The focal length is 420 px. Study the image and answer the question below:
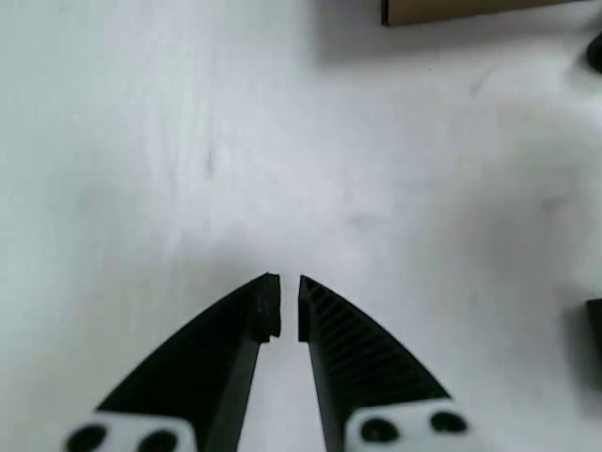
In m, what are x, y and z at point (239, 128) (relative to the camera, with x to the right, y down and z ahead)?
(-0.030, -0.047, 0.202)

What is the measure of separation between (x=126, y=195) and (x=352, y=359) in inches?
5.80

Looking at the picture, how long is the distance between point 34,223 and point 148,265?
65mm

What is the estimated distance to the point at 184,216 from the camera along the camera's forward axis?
0.637 feet

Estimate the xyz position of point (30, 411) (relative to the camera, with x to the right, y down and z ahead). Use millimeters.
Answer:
(-116, 79, 181)

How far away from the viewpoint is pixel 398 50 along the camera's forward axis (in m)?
0.20

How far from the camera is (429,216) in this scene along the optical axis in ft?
0.58

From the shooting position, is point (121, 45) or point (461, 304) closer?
point (461, 304)

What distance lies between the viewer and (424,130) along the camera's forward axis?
0.612 feet

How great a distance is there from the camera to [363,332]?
0.362 ft

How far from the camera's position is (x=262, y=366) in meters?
0.17

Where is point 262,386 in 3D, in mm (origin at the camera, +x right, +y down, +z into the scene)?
(-15, 63, 169)

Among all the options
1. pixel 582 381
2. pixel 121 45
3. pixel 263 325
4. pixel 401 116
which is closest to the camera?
pixel 263 325

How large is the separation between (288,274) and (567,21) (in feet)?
0.55

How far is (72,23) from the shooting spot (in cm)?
23.7

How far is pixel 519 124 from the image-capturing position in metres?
0.18

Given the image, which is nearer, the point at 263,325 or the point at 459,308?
the point at 263,325

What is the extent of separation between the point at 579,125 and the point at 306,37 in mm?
129

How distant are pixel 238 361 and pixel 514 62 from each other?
0.18m

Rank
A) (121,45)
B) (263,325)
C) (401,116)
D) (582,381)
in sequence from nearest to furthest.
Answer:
(263,325)
(582,381)
(401,116)
(121,45)

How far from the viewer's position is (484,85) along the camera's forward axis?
18.8 centimetres

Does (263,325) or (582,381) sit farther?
(582,381)

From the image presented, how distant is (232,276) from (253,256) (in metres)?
0.01
